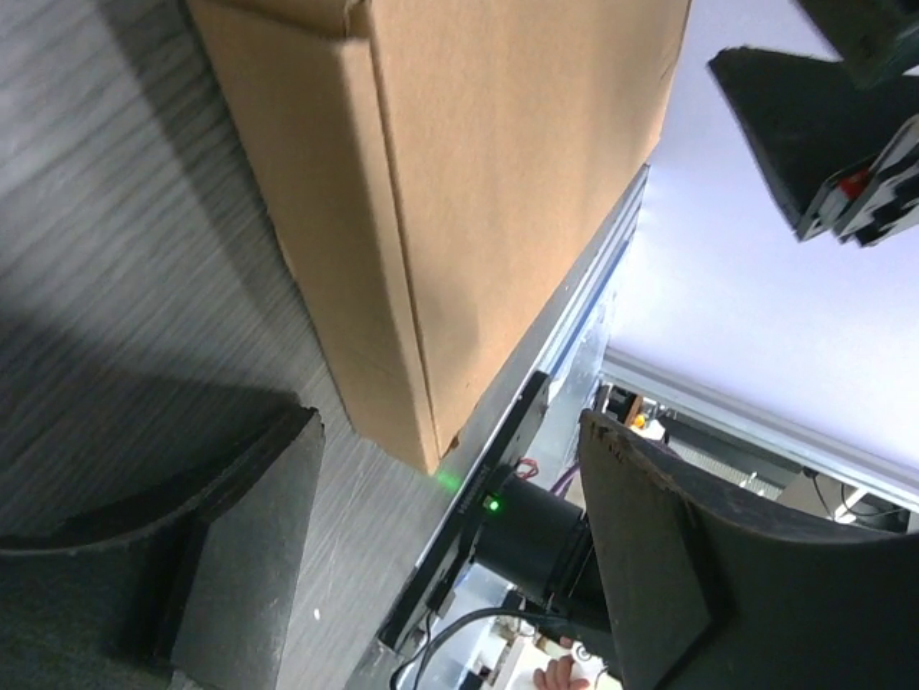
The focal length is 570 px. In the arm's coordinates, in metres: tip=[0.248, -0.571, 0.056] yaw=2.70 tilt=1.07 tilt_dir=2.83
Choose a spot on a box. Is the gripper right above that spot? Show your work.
Box: pixel (441, 147)
Going straight down, the gripper lands at: (436, 411)
Gap right in the image ~ 0.001 m
Gap up in the image ~ 0.073 m
Image right, in the arm's axes = (cos(yaw), sin(yaw)) = (cos(2.70), sin(2.70)) = (-0.904, 0.427)
Image up, in the arm's axes = (-sin(yaw), cos(yaw)) = (-0.427, -0.904)
Move = gap right * image right + gap up * image up = 0.001 * (-0.904, 0.427) + 0.073 * (-0.427, -0.904) = (-0.032, -0.066) m
Goal = tip + move = (0.248, -0.571) + (-0.032, -0.066) = (0.216, -0.637) m
Length of the move = sqrt((-0.032)**2 + (-0.066)**2) = 0.073 m
Lined up (within 0.02 m)? 0.073 >= 0.02, so no
